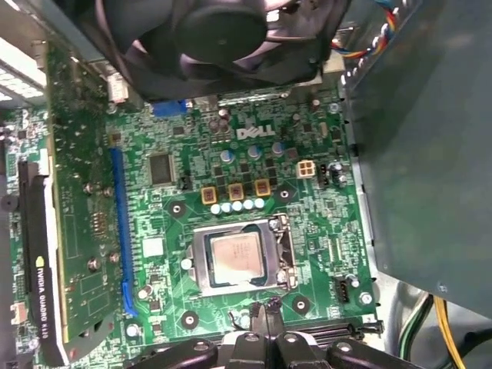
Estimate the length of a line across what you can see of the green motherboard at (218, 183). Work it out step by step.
Real size: about 17.9 cm
Endpoints: (55, 211), (349, 161)
Size in pixels = sqrt((349 - 55)^2 + (211 - 161)^2) = 298 px
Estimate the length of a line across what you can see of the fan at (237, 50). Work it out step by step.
Real size: about 9.6 cm
Endpoints: (103, 50), (329, 50)
Size in pixels = 329 - 103 = 226 px
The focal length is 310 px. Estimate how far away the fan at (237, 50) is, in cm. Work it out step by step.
Depth = focal length * real size / size in pixels = 310 * 9.6 / 226 = 13.2 cm
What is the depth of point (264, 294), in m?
0.205
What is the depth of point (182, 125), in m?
0.217
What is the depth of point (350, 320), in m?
0.201
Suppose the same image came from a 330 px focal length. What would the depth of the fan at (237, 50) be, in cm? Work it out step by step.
Depth = focal length * real size / size in pixels = 330 * 9.6 / 226 = 14.0 cm
